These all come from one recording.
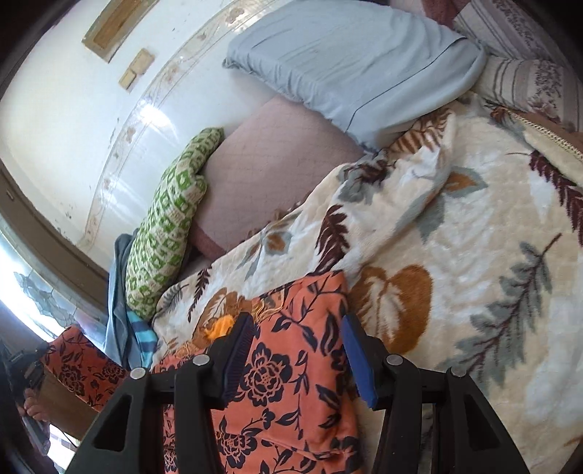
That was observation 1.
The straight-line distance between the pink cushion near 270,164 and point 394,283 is 14.7 inches.
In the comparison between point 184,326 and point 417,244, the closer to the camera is point 417,244.
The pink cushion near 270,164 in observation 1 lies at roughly 18.2 inches from the camera.
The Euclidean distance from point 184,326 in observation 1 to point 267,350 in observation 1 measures 13.4 inches.
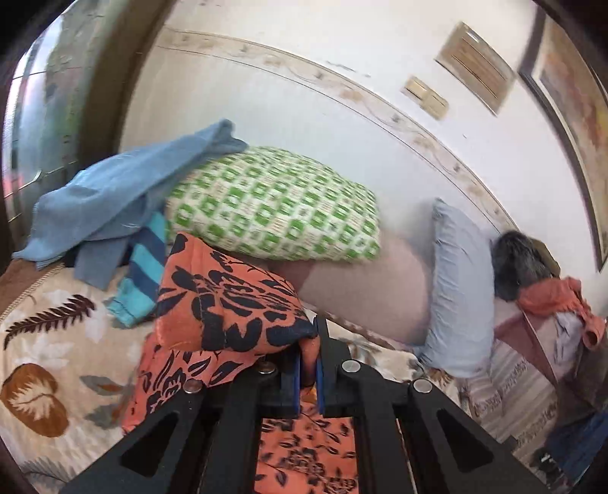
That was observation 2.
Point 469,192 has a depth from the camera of 28.9 inches.
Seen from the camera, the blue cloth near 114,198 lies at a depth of 12.0 inches.
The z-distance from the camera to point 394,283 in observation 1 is 8.5 inches.
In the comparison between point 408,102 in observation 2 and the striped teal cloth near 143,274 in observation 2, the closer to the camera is the striped teal cloth near 143,274 in observation 2.
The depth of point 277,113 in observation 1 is 16.9 inches.
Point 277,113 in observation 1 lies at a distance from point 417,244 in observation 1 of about 16.3 inches.
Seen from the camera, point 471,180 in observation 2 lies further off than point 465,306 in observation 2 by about 4.6 inches.
